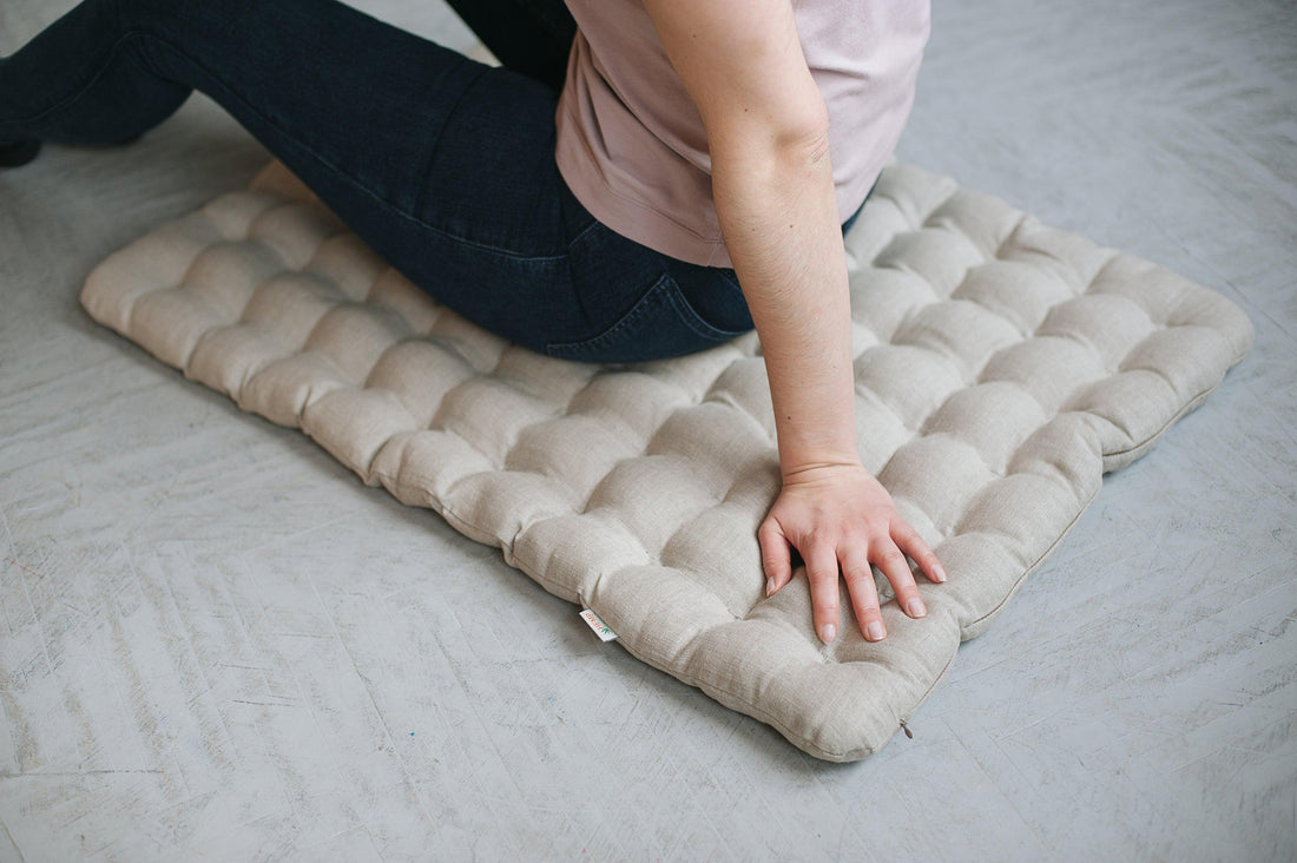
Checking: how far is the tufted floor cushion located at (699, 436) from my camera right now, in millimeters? It's about 1124mm away.
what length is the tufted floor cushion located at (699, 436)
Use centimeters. It's about 90.0cm long.
